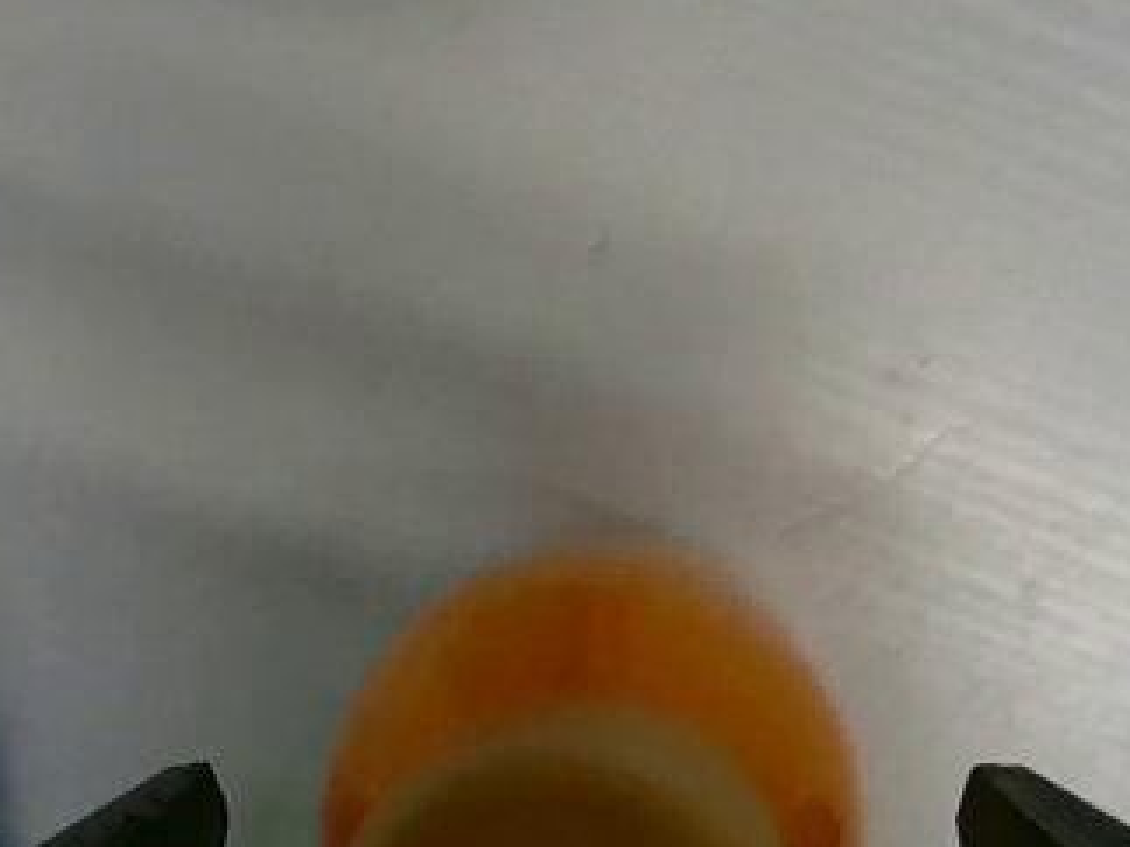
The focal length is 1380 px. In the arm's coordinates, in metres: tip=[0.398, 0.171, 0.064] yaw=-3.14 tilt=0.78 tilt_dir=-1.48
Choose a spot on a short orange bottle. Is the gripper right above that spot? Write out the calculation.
Short orange bottle: pixel (592, 796)
Going straight down, the gripper lands at: (586, 803)
Gap right in the image: about 0.005 m
Gap up in the image: about 0.010 m
Image right, in the arm's axes = (cos(yaw), sin(yaw)) = (cos(-3.14), sin(-3.14)) = (-1.000, -0.002)
Image up, in the arm's axes = (-sin(yaw), cos(yaw)) = (0.002, -1.000)
Move = gap right * image right + gap up * image up = 0.005 * (-1.000, -0.002) + 0.010 * (0.002, -1.000) = (-0.005, -0.010) m
Target = tip + move = (0.398, 0.171) + (-0.005, -0.010) = (0.393, 0.161) m
Length of the move = sqrt((-0.005)^2 + (-0.010)^2) = 0.011 m
Lined up (within 0.02 m)? 0.011 < 0.02, so yes
